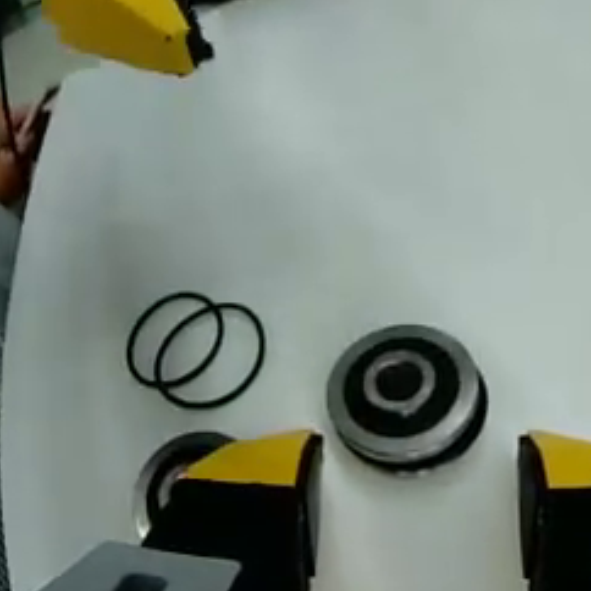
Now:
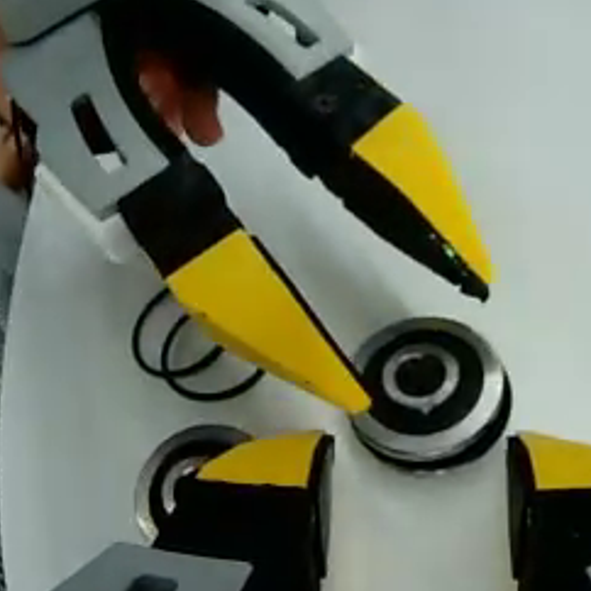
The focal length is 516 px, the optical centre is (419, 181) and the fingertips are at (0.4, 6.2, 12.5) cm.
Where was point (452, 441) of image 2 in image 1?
[431, 443]
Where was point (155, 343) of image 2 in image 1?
[148, 353]
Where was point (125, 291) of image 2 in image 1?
[120, 301]
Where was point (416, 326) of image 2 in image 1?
[395, 334]
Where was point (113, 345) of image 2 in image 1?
[108, 356]
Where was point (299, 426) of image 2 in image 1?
[285, 427]
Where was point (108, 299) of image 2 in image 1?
[103, 308]
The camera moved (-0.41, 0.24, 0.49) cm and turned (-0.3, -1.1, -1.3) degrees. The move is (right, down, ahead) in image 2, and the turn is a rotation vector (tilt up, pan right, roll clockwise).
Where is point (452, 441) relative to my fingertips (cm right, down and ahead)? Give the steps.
Same point in image 1: (431, 443)
Lens distortion: too large to triangulate
Depth by eye ≈ 11.0 cm
Right of the camera ≈ 0.8 cm
Down from the camera ≈ 6.1 cm
From the fingertips = (right, down, depth) − fingertips = (0.8, 6.1, 11.0) − (0.4, 6.2, 12.5) = (0.4, -0.1, -1.5) cm
Would the fingertips close on that exact spot? yes
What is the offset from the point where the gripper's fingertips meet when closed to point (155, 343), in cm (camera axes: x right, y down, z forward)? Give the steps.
Same point in image 1: (148, 353)
Lens distortion: too large to triangulate
Depth by eye ≈ 16.4 cm
Right of the camera ≈ -9.6 cm
Down from the camera ≈ 5.9 cm
From the fingertips = (right, down, depth) − fingertips = (-9.6, 5.9, 16.4) − (0.4, 6.2, 12.5) = (-10.0, -0.3, 3.9) cm
Would the fingertips close on that exact spot? no
